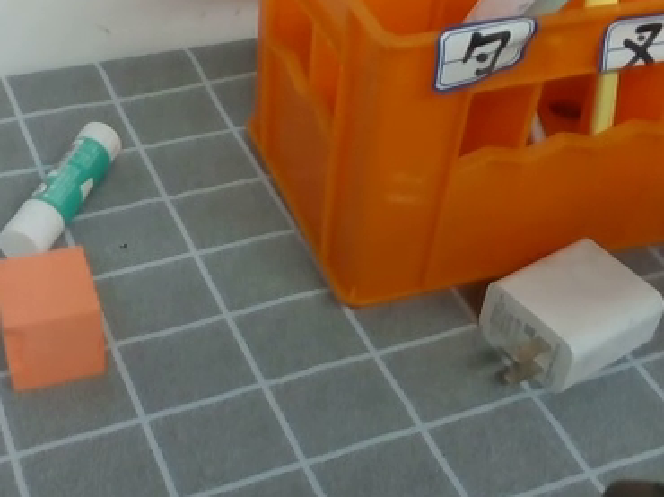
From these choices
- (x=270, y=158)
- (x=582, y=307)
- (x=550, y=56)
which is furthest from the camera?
(x=270, y=158)

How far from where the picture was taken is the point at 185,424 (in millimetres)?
413

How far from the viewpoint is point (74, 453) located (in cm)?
39.9

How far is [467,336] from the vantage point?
46.2 centimetres

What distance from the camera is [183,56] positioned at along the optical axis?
604mm

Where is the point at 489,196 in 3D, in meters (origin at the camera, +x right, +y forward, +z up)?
(0.063, 0.440, 0.021)

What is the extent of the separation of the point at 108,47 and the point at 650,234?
11.78 inches

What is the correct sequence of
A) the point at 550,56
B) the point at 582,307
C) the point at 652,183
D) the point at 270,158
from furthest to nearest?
1. the point at 270,158
2. the point at 652,183
3. the point at 582,307
4. the point at 550,56

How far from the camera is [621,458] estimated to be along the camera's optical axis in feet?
1.382

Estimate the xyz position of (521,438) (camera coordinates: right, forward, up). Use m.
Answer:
(0.073, 0.424, -0.074)

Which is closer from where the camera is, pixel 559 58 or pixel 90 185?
pixel 559 58

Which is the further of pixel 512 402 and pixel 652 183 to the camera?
pixel 652 183

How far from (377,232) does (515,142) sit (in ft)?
0.208

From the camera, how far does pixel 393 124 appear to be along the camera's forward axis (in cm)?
39.5

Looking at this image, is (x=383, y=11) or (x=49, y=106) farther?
(x=49, y=106)

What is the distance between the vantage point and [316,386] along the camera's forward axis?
0.434m

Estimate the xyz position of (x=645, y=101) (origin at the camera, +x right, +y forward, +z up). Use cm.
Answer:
(12.5, 44.9, 5.9)

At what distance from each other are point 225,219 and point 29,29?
0.161m

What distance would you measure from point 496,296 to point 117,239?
0.562ft

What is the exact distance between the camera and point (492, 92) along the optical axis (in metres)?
0.413

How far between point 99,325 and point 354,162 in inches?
4.59

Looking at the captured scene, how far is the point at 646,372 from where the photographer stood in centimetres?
45.6

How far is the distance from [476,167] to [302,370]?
106 mm
